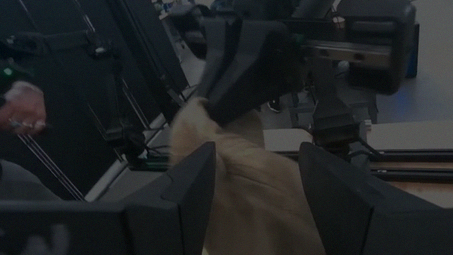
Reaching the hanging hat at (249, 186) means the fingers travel 0 centimeters to the left, 3 centimeters down and 2 centimeters forward.
